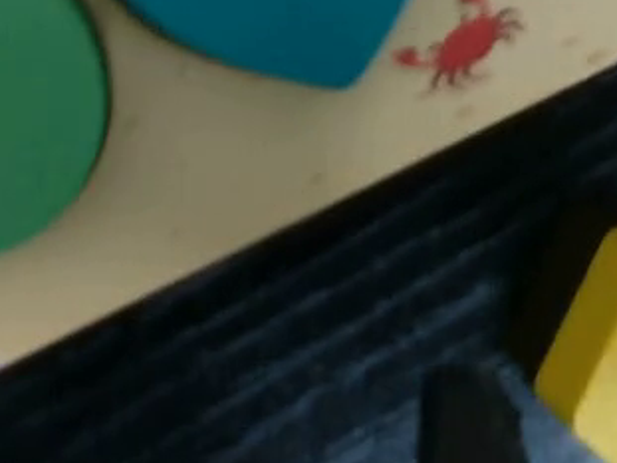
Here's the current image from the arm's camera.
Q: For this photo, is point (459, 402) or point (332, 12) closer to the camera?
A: point (459, 402)
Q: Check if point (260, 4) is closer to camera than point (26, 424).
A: yes
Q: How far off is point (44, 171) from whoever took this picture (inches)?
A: 4.9
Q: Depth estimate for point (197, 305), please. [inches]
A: 5.8
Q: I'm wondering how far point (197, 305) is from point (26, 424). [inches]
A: 1.0
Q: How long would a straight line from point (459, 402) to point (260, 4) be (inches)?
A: 1.9
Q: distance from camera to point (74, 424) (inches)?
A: 5.8
